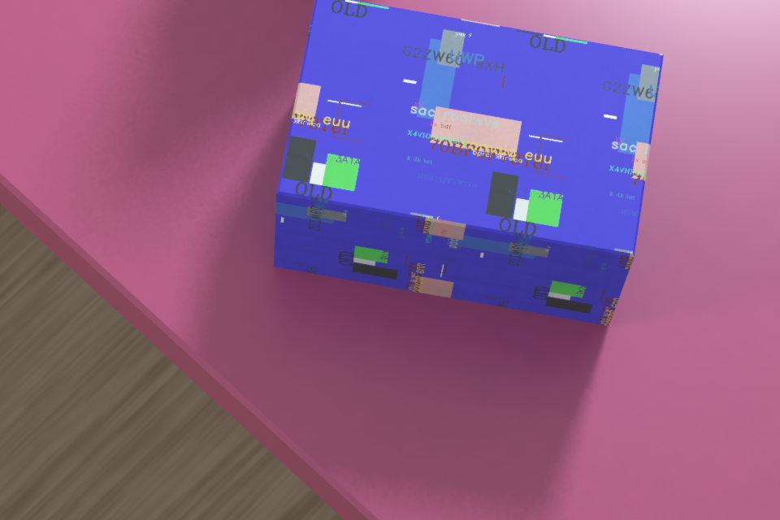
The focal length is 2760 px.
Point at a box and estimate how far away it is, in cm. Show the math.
Location: (466, 160)
Endpoints: (289, 129), (643, 191)
Size in the image = sqrt((643 - 289)^2 + (191 - 129)^2) = 359 px
True size ≈ 12.1 cm
Distance from the camera = focal length * true size / size in the image = 2760 * 12.1 / 359 = 93.0 cm
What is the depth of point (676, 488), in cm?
96.2
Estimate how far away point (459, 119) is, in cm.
93.5
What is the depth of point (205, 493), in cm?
186.5
